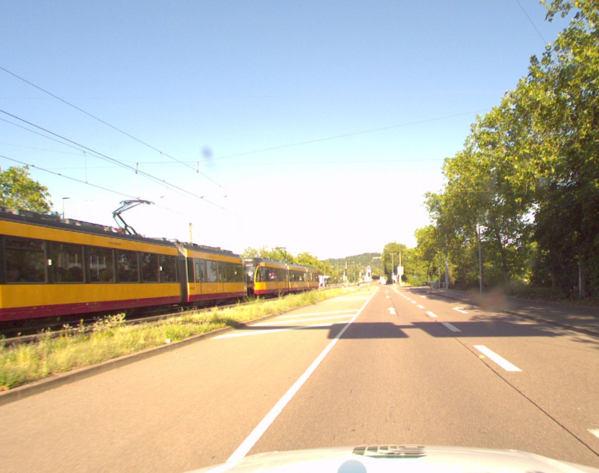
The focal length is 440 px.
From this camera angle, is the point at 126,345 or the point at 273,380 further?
the point at 126,345

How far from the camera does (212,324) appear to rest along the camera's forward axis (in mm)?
13439

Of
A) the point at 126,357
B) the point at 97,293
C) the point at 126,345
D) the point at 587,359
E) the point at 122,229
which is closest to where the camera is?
the point at 587,359

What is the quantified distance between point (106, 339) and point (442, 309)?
18555mm

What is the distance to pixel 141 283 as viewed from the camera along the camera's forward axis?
21078mm

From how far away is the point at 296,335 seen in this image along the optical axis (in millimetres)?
12354

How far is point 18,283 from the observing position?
1470cm

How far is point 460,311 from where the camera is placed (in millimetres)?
20853

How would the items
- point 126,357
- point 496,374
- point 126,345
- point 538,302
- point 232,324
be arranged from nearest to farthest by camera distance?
point 496,374 → point 126,357 → point 126,345 → point 232,324 → point 538,302

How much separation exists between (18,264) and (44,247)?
84.1 inches

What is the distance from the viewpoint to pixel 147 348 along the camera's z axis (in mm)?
9636

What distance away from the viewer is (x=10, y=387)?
630 cm

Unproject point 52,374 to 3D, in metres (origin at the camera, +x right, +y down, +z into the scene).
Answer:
(-3.51, 2.04, 7.16)

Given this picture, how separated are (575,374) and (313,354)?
16.4 feet

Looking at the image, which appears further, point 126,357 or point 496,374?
point 126,357

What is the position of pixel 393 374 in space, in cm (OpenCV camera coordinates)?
(154, 219, 680)

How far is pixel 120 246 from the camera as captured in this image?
1982cm

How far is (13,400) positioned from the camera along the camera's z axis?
6.18 metres

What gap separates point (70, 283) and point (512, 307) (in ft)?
62.7

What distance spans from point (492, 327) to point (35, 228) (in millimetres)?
14715

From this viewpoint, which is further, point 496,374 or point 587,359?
point 587,359

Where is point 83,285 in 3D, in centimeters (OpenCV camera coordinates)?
(-738, 182, 1734)

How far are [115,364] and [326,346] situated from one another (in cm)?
417
